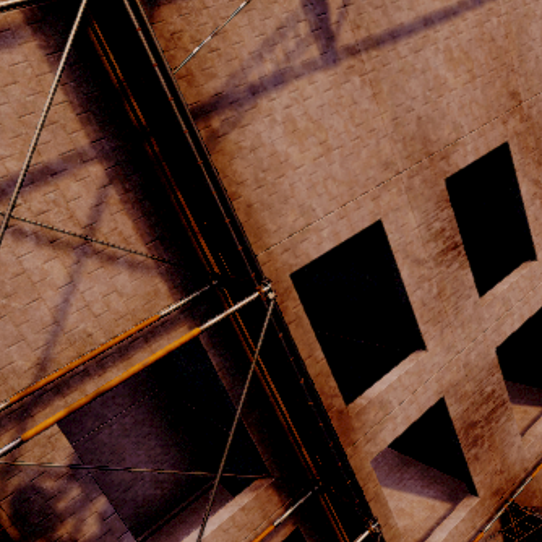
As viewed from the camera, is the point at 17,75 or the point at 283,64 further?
the point at 283,64

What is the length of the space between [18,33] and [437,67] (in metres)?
7.11

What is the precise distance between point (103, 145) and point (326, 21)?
4268 mm

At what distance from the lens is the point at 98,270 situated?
7.08 metres

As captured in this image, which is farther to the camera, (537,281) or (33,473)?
(537,281)

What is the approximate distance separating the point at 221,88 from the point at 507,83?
668 cm

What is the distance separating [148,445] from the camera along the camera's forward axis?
1563 centimetres

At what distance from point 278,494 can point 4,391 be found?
4547mm

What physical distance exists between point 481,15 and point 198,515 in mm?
14995

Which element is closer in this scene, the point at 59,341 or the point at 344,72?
the point at 59,341

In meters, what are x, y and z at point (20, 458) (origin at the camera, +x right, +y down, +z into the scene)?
(-3.16, 2.40, 6.65)

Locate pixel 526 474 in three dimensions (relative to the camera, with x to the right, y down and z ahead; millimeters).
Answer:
(6281, 5014, 12002)

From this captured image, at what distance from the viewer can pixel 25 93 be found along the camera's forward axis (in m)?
6.64

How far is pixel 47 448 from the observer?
22.3 ft

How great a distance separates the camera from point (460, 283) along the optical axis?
10.6m

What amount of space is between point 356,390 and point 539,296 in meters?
5.55

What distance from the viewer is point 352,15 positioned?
8.99 metres

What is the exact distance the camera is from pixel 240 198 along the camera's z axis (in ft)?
26.5

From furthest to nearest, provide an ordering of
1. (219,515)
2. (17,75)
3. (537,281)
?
(537,281) > (219,515) > (17,75)

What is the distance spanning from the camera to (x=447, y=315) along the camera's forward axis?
10.4 metres

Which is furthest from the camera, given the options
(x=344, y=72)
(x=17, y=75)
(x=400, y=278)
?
(x=400, y=278)

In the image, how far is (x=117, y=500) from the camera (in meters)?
15.2

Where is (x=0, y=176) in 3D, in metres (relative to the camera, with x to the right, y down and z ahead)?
(-3.19, -1.10, 6.53)
